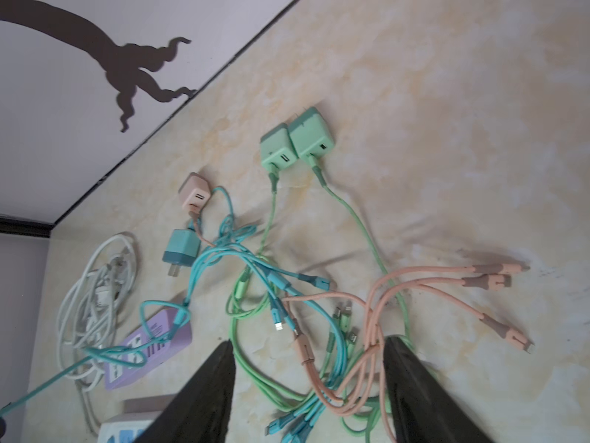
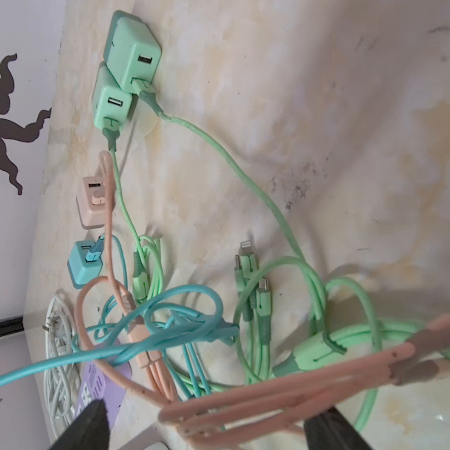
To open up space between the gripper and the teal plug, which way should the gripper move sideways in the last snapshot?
right
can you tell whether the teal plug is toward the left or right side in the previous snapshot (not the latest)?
left
